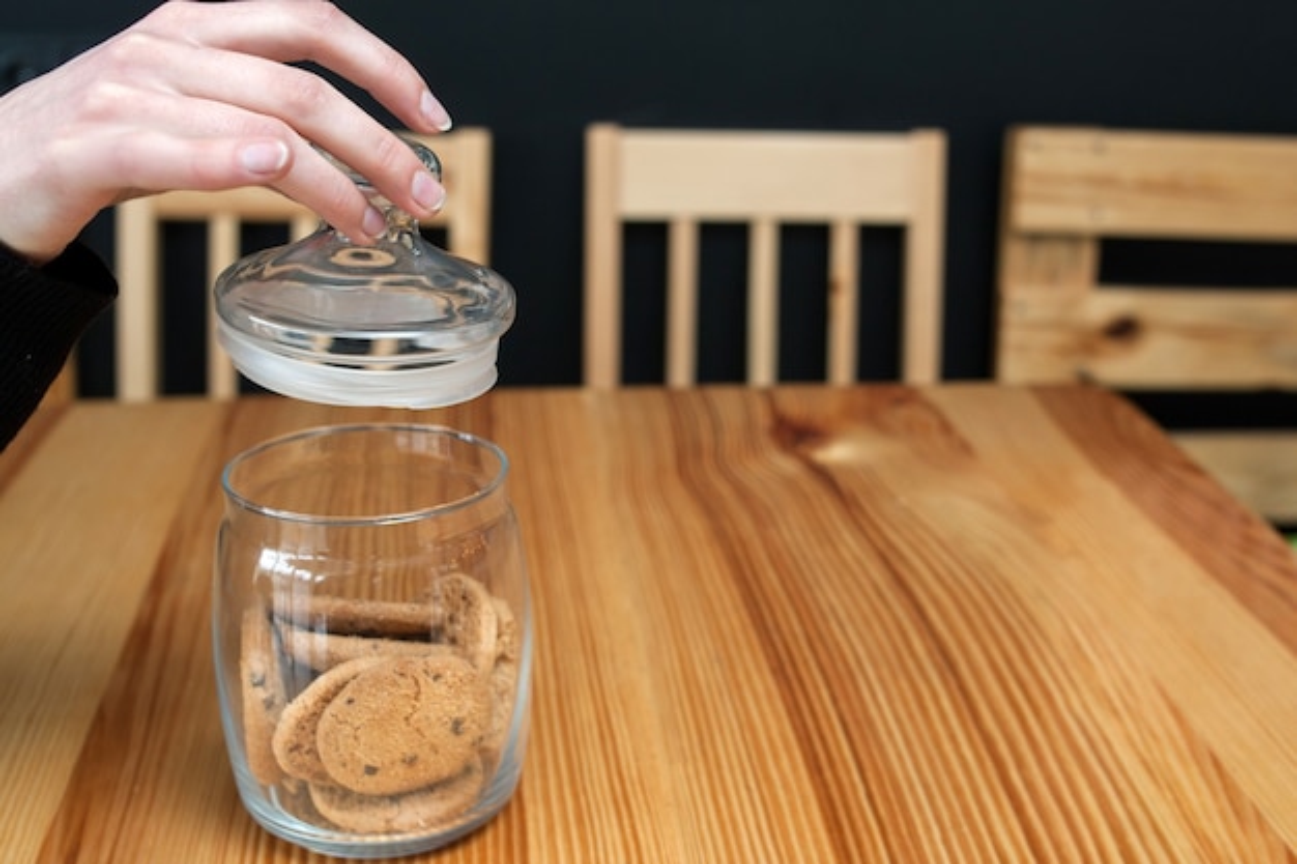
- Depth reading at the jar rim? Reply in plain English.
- Depth: 95.4 cm.
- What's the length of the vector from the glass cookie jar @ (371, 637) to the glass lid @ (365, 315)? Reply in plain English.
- ~10.9 cm
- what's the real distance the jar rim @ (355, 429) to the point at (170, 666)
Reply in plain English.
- 16.2 cm
